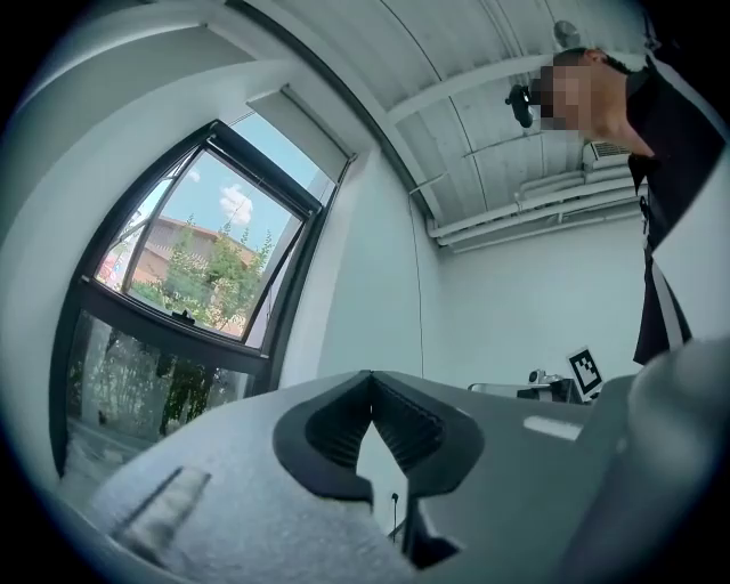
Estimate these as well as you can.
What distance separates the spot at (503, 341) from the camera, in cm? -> 125.1 centimeters, roughly.
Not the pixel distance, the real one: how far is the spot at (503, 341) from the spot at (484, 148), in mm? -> approx 1684 millimeters
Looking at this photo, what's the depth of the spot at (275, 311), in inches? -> I'd estimate 24.3 inches.
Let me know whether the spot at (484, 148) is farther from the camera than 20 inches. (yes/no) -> Yes
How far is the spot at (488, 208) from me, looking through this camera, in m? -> It's about 1.562 meters away.
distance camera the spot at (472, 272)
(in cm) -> I'd say 168.1 centimeters.
